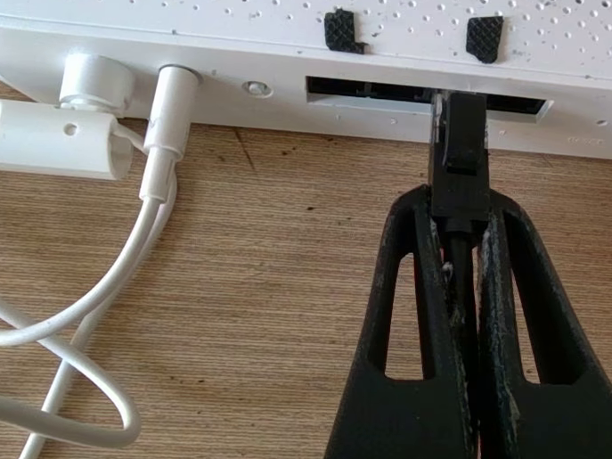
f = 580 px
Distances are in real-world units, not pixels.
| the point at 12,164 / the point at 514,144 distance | 12.0cm. |
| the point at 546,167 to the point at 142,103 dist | 10.9cm. |
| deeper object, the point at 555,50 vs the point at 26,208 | The point at 26,208. |
